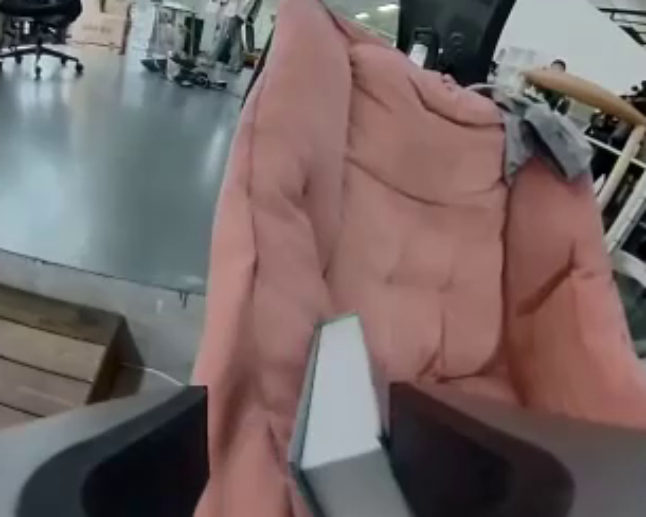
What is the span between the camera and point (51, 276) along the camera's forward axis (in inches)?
21.71

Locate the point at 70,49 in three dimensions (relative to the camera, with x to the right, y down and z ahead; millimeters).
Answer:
(-2828, -2306, 2504)

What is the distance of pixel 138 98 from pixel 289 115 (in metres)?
1.996

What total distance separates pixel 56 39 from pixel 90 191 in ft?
13.674

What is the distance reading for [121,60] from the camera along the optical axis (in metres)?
2.662

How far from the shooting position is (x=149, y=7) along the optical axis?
2966mm

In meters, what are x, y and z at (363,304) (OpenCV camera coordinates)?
(0.058, 0.066, 0.455)

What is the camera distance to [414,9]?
0.977 metres

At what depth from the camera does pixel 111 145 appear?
42.52 inches

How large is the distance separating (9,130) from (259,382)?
1520 mm

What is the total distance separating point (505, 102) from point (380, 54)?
27.3 centimetres

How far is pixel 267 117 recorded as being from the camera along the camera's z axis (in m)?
0.296

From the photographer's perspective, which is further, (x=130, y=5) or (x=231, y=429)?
(x=130, y=5)

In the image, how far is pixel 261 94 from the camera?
0.304 m

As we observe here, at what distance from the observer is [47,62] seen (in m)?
1.882

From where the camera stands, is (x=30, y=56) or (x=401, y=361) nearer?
(x=401, y=361)

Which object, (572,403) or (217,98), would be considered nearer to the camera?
(572,403)

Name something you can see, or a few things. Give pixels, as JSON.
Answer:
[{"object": "book", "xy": [350, 469]}]
